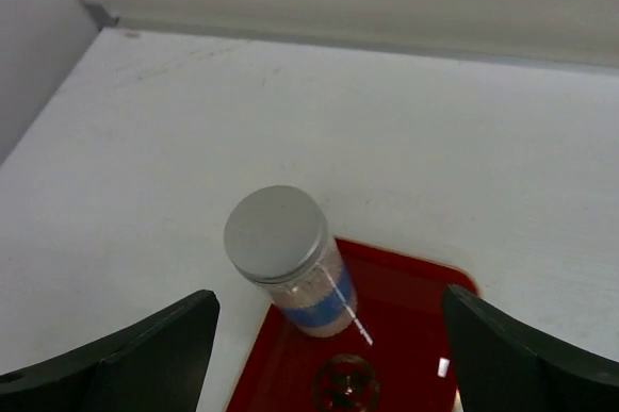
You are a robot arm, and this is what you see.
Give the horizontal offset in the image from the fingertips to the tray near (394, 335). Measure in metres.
right: 0.049
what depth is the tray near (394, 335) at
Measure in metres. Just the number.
0.347
